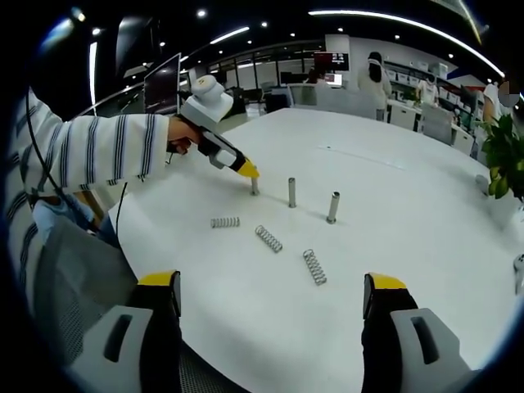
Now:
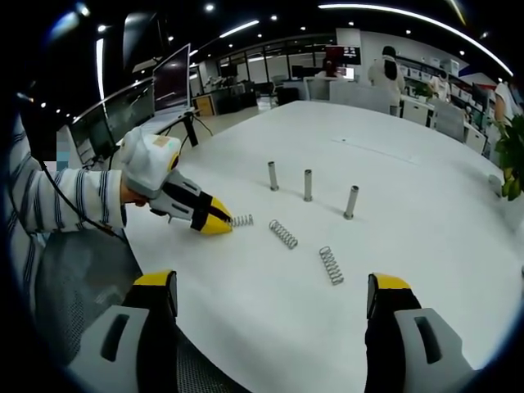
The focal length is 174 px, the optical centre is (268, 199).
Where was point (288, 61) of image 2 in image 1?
[277, 68]
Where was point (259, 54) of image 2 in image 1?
[249, 60]
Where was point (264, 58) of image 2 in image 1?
[253, 64]
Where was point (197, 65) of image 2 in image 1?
[187, 72]
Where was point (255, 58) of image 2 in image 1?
[244, 64]
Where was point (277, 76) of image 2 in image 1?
[265, 83]
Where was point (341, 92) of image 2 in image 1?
[328, 99]
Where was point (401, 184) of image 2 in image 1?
[385, 188]
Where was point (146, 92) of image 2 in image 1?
[137, 97]
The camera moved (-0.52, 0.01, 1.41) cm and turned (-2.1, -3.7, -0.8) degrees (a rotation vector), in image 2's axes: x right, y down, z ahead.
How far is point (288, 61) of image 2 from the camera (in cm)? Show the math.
Match in image 1: (277, 68)
Lens distortion: too large to triangulate
Depth ~ 392.7 cm
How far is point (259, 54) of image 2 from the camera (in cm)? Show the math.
Match in image 1: (249, 60)
Lens distortion: too large to triangulate
Depth ~ 412.6 cm
